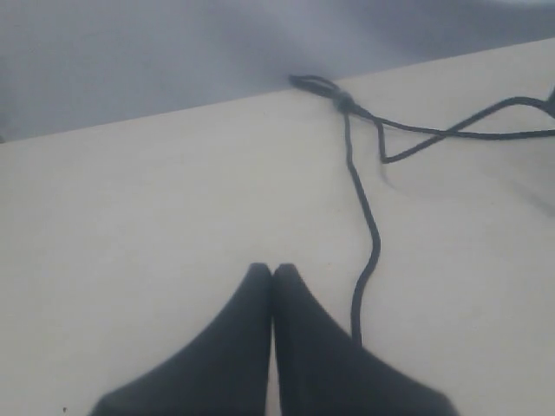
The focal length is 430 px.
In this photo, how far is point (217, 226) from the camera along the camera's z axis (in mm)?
426

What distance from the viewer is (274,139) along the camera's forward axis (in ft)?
1.852

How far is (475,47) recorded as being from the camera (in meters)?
0.722

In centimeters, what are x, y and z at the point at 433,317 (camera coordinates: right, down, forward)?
(11.4, 9.3, 31.1)

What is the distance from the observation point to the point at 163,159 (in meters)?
0.551

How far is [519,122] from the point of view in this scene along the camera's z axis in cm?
52.8

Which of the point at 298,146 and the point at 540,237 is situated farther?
the point at 298,146

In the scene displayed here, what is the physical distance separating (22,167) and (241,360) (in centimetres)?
60.0

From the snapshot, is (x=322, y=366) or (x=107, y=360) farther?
(x=107, y=360)

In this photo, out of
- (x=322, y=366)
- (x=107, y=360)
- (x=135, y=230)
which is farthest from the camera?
(x=135, y=230)

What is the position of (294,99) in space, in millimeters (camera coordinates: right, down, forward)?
(29, -140, 665)

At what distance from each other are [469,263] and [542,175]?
16.2cm

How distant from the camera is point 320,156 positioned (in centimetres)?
51.6

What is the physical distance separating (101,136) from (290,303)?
1.954 feet

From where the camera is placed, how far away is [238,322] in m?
0.083

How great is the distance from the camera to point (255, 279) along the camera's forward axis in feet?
0.354

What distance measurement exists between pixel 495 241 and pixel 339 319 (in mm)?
159

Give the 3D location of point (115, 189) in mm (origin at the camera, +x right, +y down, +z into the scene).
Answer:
(-187, 1, 502)

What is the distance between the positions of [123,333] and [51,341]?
0.183 ft

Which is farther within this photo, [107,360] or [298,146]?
[298,146]

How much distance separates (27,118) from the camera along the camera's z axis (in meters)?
0.647

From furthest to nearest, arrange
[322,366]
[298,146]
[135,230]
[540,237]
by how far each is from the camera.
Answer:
1. [298,146]
2. [135,230]
3. [540,237]
4. [322,366]

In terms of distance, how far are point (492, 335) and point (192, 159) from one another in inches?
14.92
